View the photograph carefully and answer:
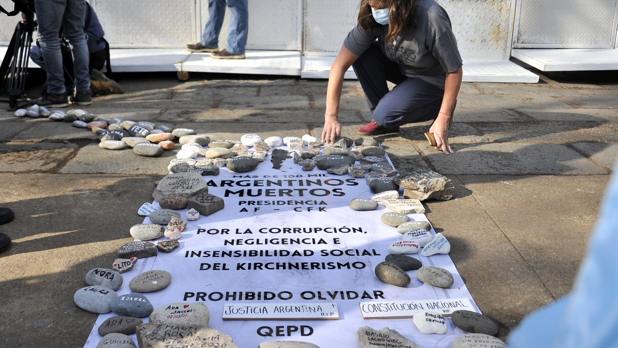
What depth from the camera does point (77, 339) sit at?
155cm

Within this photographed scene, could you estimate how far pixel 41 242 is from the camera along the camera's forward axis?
212 centimetres

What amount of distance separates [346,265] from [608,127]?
287 centimetres

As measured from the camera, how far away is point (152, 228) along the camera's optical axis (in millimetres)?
2145

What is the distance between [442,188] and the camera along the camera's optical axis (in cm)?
256

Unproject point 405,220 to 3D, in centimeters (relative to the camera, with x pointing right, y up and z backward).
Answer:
(40, -19, -230)

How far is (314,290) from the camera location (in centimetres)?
178

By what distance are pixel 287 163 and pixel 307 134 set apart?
2.19ft

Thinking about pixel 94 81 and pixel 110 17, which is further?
pixel 110 17

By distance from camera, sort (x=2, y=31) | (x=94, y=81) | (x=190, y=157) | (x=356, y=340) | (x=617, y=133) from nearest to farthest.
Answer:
(x=356, y=340), (x=190, y=157), (x=617, y=133), (x=94, y=81), (x=2, y=31)

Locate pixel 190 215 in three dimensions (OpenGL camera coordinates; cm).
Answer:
(-49, -17, -231)

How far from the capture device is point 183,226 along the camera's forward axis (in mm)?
2224

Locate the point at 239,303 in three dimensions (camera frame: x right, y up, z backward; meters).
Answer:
(-0.21, -0.39, -1.69)

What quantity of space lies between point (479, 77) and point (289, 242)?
13.4 feet

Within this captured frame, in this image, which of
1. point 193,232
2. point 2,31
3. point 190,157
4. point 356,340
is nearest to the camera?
point 356,340

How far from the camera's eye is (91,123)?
3.74 meters

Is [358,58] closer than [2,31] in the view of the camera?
Yes

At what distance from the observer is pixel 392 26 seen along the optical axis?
113 inches

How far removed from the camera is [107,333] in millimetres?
1539

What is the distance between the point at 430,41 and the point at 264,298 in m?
1.82

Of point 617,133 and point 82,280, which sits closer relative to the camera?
point 82,280

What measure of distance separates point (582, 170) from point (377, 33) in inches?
53.0

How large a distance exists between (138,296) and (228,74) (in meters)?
4.36
